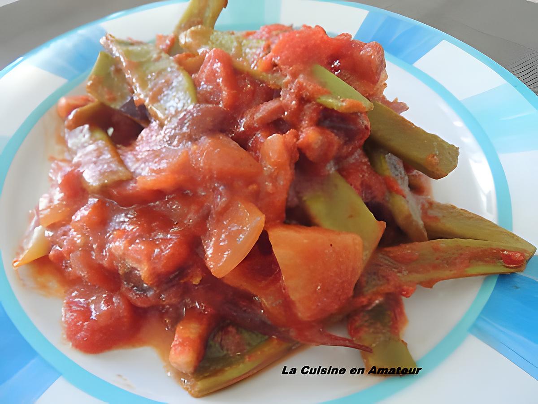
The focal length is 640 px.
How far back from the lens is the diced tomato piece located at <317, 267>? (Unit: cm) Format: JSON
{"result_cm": 19.2}

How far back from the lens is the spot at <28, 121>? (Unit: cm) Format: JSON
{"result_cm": 26.5}

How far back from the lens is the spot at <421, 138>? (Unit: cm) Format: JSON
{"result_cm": 22.3}

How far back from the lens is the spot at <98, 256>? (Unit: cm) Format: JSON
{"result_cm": 21.5}

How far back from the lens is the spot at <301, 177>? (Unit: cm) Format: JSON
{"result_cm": 21.0}

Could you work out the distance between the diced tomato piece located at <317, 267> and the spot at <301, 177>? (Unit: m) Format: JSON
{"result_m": 0.033}

